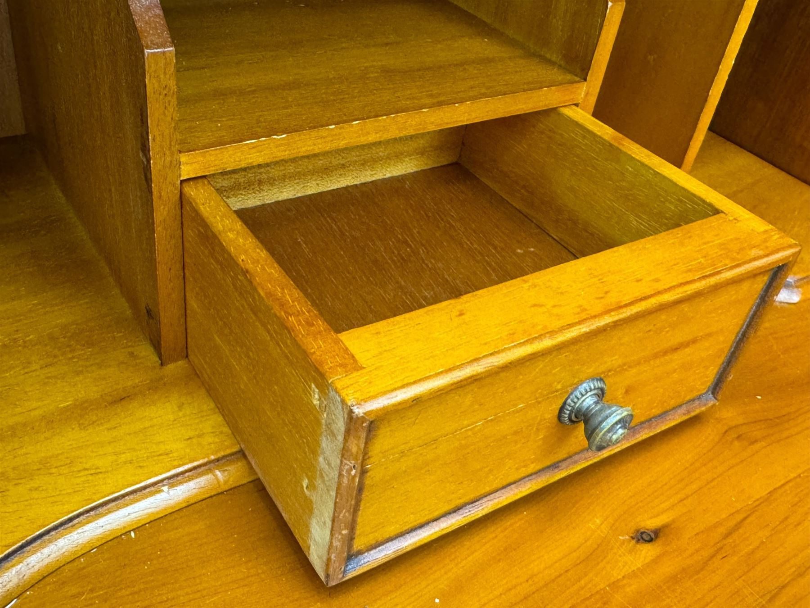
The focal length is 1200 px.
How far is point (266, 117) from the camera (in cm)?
45.6
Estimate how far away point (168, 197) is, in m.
0.43
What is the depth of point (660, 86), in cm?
59.6
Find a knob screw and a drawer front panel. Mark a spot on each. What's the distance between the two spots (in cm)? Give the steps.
Knob screw: pixel (595, 414), depth ≈ 42.6 cm
Drawer front panel: pixel (530, 401), depth ≈ 41.6 cm
Difference in the image plane ≈ 2.5 cm
Depth difference = 42.6 − 41.6 = 1.0 cm
Straight-line distance = √(difference in the image plane² + depth difference²) = √(2.5² + 1.0²) = 2.7 cm
